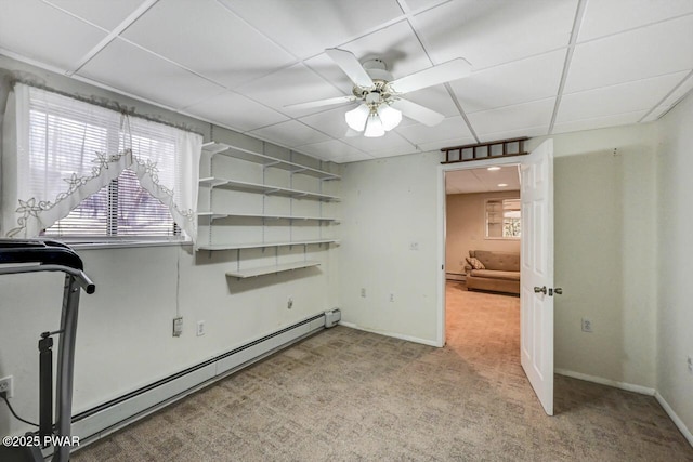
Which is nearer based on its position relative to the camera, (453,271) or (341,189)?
(341,189)

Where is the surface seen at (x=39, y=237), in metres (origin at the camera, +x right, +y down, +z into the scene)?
(-1.80, 0.04, 1.74)

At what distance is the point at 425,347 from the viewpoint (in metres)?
3.45

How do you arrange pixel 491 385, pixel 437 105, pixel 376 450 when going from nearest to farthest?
pixel 376 450 → pixel 437 105 → pixel 491 385

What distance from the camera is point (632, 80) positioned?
1813 millimetres

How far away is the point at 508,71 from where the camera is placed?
1733 millimetres

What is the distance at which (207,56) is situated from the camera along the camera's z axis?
1.61 meters

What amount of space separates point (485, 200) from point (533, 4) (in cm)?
698

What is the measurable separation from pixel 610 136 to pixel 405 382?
2874 millimetres

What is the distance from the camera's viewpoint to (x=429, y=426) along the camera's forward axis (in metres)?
2.08

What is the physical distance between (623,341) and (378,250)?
252cm

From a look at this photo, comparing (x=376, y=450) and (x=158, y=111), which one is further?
(x=158, y=111)

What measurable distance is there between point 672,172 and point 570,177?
2.23ft

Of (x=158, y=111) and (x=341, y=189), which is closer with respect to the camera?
(x=158, y=111)

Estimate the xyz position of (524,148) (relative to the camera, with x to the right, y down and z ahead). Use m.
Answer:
(1.82, -0.84, 3.04)

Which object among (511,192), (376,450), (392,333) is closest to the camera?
(376,450)

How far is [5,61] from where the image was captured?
1.63 meters

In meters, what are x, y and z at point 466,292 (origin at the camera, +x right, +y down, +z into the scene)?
(2.61, 1.35, 6.46)

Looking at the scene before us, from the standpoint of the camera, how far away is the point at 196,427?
204 centimetres

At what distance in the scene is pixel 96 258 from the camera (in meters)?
1.98

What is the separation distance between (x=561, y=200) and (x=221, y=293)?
3.36 m

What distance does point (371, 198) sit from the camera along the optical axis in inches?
158

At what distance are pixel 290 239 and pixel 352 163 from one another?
55.3 inches
